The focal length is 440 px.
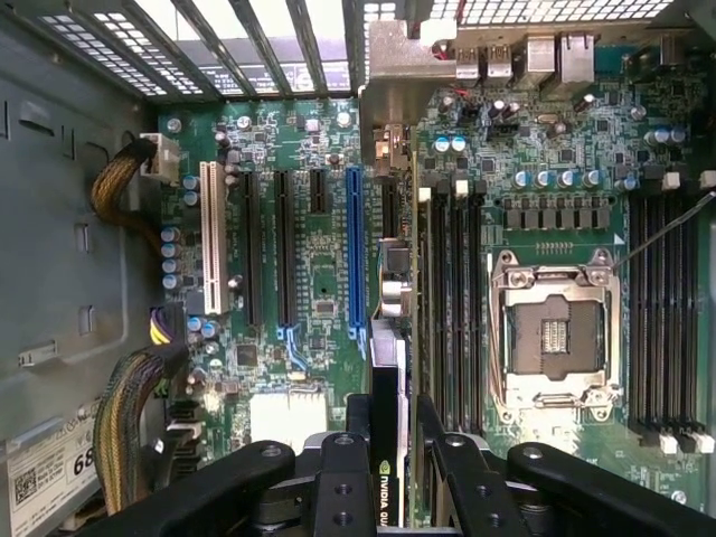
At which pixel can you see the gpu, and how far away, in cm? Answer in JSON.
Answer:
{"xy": [392, 337], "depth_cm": 15.3}

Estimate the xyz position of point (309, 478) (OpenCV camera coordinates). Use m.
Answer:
(-0.012, 0.049, 0.104)

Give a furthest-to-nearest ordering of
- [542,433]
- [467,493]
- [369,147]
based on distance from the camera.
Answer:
[542,433] → [369,147] → [467,493]

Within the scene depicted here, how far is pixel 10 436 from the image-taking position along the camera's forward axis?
0.523ft

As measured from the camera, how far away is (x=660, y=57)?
231 millimetres

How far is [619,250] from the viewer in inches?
10.06

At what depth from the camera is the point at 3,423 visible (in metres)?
0.157

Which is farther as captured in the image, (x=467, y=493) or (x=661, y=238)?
(x=661, y=238)

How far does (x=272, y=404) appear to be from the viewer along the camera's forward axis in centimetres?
26.0

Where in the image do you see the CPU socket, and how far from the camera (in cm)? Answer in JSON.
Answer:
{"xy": [554, 337], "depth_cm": 25.7}

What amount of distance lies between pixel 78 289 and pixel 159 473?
104mm

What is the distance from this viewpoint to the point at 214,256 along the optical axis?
0.247 m

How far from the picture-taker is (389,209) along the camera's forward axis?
0.818ft

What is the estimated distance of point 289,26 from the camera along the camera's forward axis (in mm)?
178

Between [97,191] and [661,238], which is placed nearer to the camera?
[97,191]

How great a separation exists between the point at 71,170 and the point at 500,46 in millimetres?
221

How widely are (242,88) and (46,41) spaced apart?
3.49 inches

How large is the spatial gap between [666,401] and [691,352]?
0.032 m

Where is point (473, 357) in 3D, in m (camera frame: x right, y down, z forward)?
(0.067, 0.049, 0.257)
